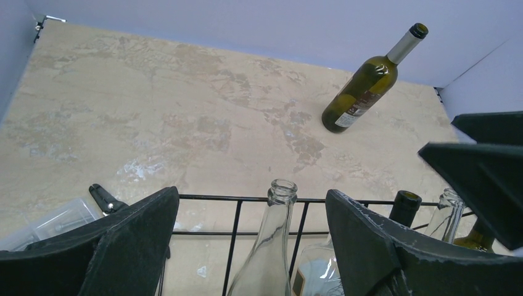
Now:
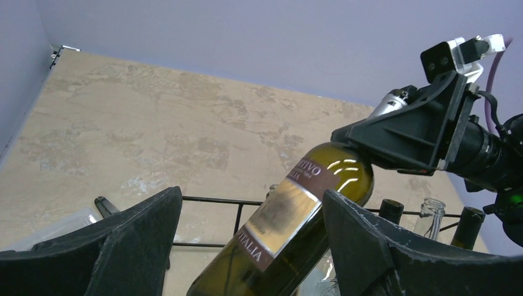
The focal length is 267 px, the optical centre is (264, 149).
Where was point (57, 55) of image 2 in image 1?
[40, 27]
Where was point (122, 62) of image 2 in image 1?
[112, 34]
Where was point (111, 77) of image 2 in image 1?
[102, 51]
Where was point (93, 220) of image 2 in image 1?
[88, 210]
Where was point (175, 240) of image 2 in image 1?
[175, 229]
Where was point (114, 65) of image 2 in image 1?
[104, 37]
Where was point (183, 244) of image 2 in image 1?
[183, 233]
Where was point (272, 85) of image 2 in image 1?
[278, 56]
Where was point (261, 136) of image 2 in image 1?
[265, 114]
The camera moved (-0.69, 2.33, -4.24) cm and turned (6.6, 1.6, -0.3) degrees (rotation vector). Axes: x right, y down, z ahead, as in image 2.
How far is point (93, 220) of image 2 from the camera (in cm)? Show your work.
Match in image 1: (88, 210)
Lens distortion: small
Corrected for the turn = (88, 210) rotated by (-6.6, -1.6, 0.3) degrees = (70, 244)
Disparity in y = 244 - 220 = 24 px
Pixels from centre = 244 - 149 = 95 px
Depth = (focal length · move down - pixels from centre · move ahead) / disparity = (267 · 2.33 - 95 · (-4.24)) / 24 = (622.11 - (-402.8)) / 24 = 1024.91 / 24 = 42.7 cm
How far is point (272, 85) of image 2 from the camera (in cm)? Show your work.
Match in image 1: (278, 56)
Lens distortion: small
Corrected for the turn = (278, 56) rotated by (-6.6, -1.6, 0.3) degrees = (271, 89)
Disparity in y = 89 - 85 = 4 px, too small to triangulate
Depth ≈ 80.4 cm
